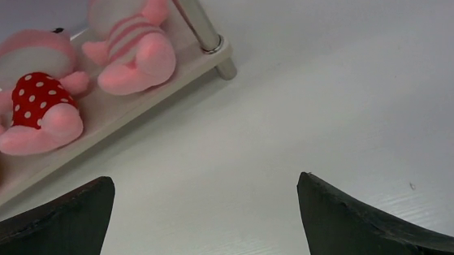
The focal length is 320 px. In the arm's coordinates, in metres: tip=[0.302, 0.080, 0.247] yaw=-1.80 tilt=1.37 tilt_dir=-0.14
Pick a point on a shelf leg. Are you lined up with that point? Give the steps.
Shelf leg: at (192, 15)
Spot straight below the gripper: (296, 251)
Offset right in the image ~ -0.058 m
Offset up in the image ~ 0.226 m
Image right, in the arm's axes = (cos(yaw), sin(yaw)) = (cos(-1.80), sin(-1.80)) = (-0.227, -0.974)
Image up, in the arm's axes = (-sin(yaw), cos(yaw)) = (0.974, -0.227)
Move = offset right * image right + offset up * image up = -0.058 * (-0.227, -0.974) + 0.226 * (0.974, -0.227) = (0.233, 0.005) m
Target = tip + move = (0.302, 0.080) + (0.233, 0.005) = (0.535, 0.085) m
Distance to move = sqrt(0.233**2 + 0.005**2) = 0.233 m
Lined up (within 0.02 m)? 0.233 >= 0.02, so no
